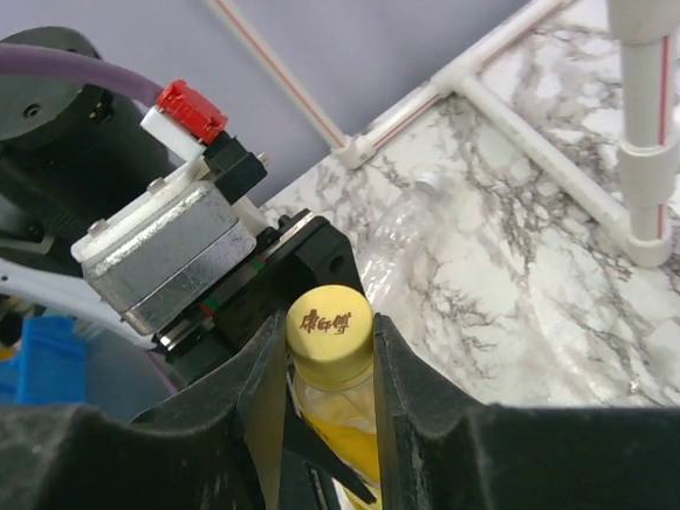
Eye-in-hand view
| camera range to pixel x=53, y=331 (m) | 0.81 |
| camera range to pixel x=645, y=61 (m) | 0.23 |
| camera range to pixel x=582, y=477 (m) | 0.03 |
| camera range to pixel x=535, y=82 (m) | 0.58 |
| camera range to pixel x=1, y=153 (m) | 0.16 |
| camera range to pixel x=375, y=0 (m) | 0.64 |
